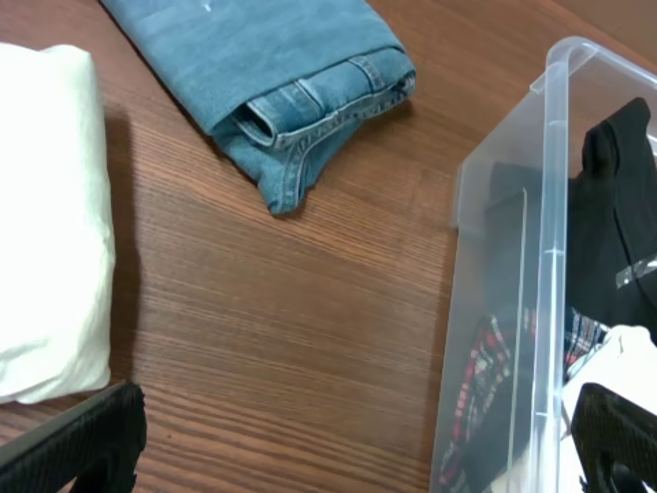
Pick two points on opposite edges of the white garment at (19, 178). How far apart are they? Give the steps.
Actual size ≈ 18.0 cm
Opposite edges: (19, 47), (19, 400)
Size in pixels = 400 - 47 = 353 px
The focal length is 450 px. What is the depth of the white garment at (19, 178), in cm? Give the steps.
Distance = focal length × actual size / size in pixels = 450 × 18.0 / 353 = 22.9 cm
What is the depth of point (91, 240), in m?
0.232
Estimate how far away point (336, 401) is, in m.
0.302
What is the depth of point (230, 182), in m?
0.316
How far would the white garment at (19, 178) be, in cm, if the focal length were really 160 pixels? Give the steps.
Distance = focal length × actual size / size in pixels = 160 × 18.0 / 353 = 8.2 cm
